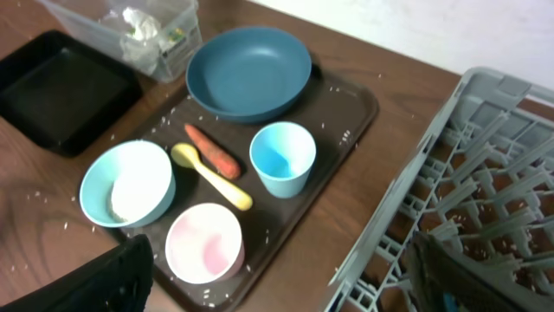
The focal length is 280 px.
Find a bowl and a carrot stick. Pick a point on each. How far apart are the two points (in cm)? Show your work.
Bowl: at (130, 172), depth ≈ 40.9 cm
Carrot stick: at (220, 159), depth ≈ 39.2 cm
Offset across the image ≈ 13.7 cm
Depth offset = 40.9 − 39.2 = 1.7 cm
Distance = √(offset across the image² + depth offset²) = √(13.7² + 1.7²) = 13.8 cm
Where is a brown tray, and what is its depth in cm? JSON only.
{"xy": [335, 108], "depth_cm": 45.3}
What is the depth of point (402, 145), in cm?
41.4
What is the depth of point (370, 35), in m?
0.520
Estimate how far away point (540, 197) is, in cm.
34.4
